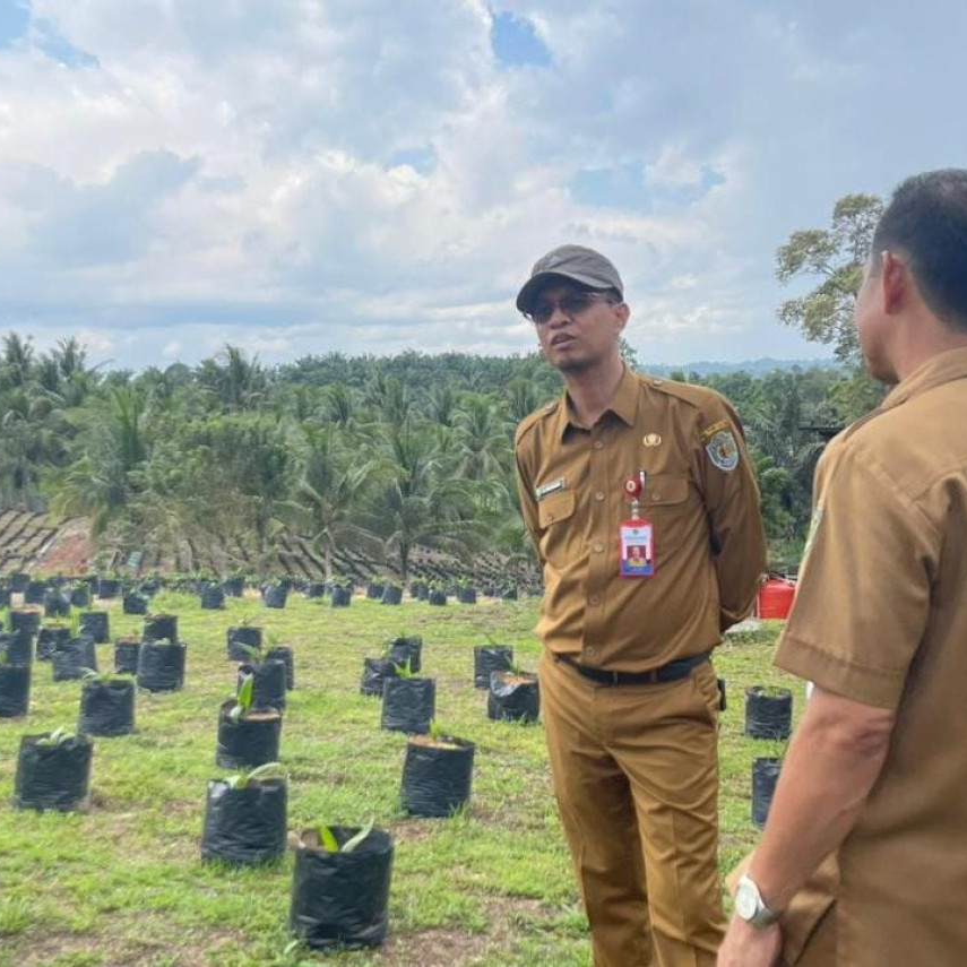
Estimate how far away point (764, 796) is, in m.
5.047
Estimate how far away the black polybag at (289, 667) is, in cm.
821.9
